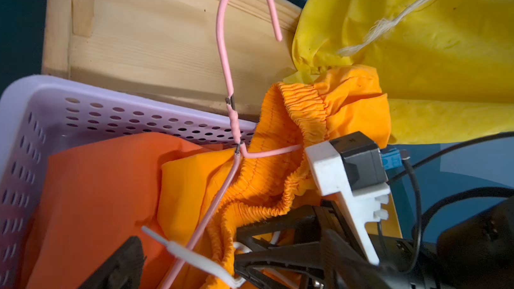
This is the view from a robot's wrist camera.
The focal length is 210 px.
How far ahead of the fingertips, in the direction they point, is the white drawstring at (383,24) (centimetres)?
26.2
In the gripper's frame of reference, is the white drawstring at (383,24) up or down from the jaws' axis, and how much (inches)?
up 2.4
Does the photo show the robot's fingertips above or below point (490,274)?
above
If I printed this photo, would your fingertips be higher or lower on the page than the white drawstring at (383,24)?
lower
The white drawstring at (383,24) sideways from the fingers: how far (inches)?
right 8.6
